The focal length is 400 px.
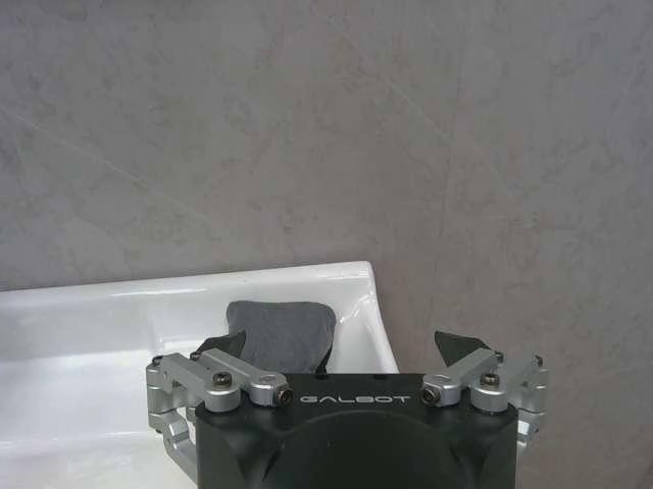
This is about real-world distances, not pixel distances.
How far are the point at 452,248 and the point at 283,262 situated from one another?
181mm

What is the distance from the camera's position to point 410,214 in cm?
39.9

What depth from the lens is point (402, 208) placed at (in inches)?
15.52

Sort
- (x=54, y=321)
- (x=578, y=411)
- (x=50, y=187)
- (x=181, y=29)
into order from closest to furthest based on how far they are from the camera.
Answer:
(x=181, y=29)
(x=50, y=187)
(x=54, y=321)
(x=578, y=411)

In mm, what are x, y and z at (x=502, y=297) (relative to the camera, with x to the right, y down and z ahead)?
(215, 60, 471)

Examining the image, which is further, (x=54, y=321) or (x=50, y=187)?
(x=54, y=321)

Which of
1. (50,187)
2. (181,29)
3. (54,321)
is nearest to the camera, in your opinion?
(181,29)

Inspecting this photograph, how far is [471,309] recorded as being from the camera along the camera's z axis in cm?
47.5

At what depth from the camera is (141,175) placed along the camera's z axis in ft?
1.131

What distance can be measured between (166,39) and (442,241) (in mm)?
312

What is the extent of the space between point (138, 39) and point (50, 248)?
209 millimetres

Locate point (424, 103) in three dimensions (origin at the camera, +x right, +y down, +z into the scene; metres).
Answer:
(0.089, -0.125, 0.344)

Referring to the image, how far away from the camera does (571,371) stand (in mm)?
556

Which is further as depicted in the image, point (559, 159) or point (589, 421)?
point (589, 421)

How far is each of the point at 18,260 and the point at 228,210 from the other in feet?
0.667

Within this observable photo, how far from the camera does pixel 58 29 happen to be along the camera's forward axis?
0.928 feet

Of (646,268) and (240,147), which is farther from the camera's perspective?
(646,268)

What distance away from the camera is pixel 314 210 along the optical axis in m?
0.382

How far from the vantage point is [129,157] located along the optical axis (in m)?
0.335

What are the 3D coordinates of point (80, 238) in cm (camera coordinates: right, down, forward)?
(-22.5, -0.8, 36.7)

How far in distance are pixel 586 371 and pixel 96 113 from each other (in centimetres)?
67.0

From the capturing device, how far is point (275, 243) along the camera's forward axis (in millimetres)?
396

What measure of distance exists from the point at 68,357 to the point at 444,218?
1.321 feet
